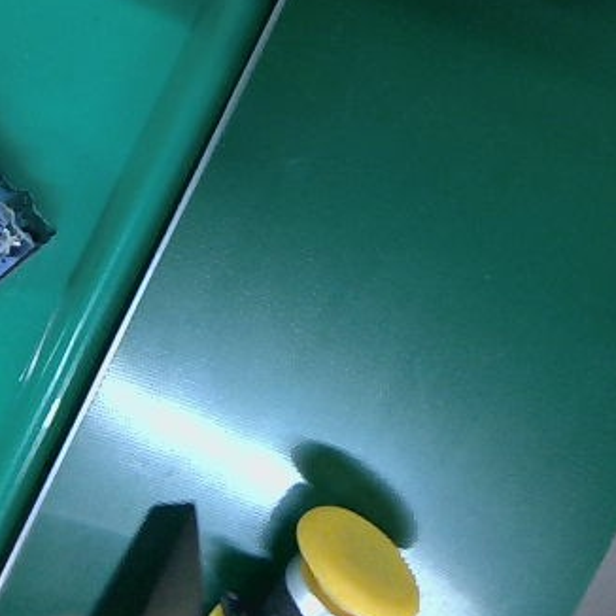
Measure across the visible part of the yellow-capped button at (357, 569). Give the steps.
Real size ≈ 2.4 cm
Edge pixels: (325, 602), (389, 538)
Size in pixels = √((389 - 325)² + (602 - 538)²) = 91 px
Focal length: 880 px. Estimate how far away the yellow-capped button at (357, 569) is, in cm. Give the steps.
Distance from the camera = focal length · real size / size in pixels = 880 · 2.4 / 91 = 23.2 cm
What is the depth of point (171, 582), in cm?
12.8
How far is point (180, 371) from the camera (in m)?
0.232
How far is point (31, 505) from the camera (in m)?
0.283
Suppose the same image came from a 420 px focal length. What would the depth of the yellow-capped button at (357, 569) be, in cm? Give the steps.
Distance from the camera = focal length · real size / size in pixels = 420 · 2.4 / 91 = 11.1 cm
